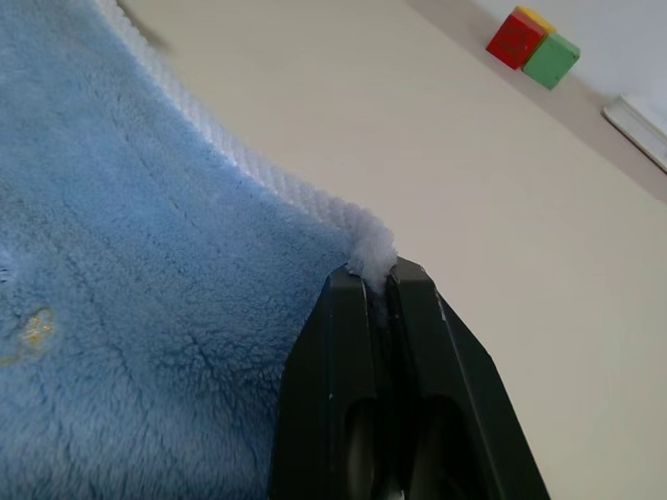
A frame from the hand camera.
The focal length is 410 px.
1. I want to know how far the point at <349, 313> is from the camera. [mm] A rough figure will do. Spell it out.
seventy millimetres
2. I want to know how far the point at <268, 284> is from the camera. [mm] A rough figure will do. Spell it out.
ninety-seven millimetres
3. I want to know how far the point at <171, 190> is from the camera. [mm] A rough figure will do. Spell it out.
one hundred nine millimetres
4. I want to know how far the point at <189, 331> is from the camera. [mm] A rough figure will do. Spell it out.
eighty-six millimetres
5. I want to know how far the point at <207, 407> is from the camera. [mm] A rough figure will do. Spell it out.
seventy-eight millimetres
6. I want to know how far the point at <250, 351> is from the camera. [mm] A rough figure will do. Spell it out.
eighty-six millimetres
